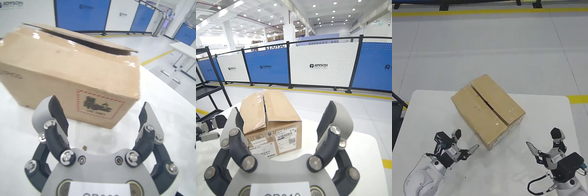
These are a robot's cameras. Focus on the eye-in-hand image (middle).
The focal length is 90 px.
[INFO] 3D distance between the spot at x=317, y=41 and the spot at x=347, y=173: 2.40 meters
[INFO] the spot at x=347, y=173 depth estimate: 0.07 meters
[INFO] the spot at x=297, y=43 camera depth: 2.19 meters
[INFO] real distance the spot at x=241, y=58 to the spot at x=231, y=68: 0.64 meters
